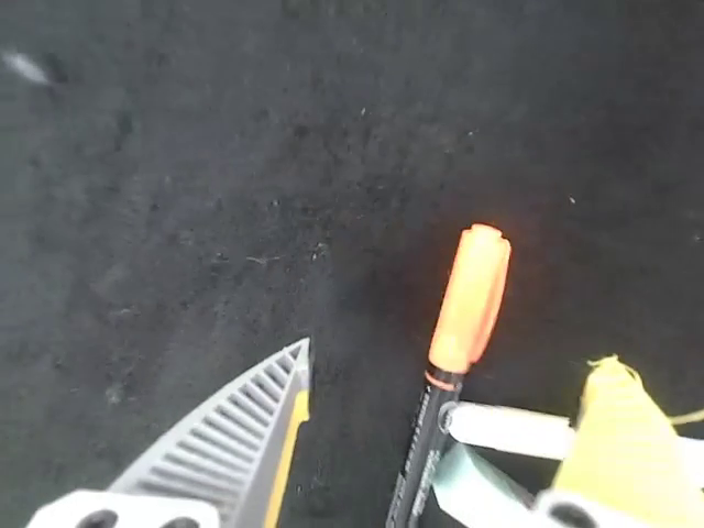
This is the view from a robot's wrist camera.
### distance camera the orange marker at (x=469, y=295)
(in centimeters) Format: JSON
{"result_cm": 13.6}

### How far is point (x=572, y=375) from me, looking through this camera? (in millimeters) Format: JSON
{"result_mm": 163}

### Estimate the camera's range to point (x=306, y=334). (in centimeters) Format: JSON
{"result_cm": 15.5}

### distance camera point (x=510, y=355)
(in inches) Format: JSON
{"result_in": 6.3}

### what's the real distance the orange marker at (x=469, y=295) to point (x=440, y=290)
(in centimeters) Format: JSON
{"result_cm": 1.6}

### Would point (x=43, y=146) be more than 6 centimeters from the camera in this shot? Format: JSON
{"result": true}

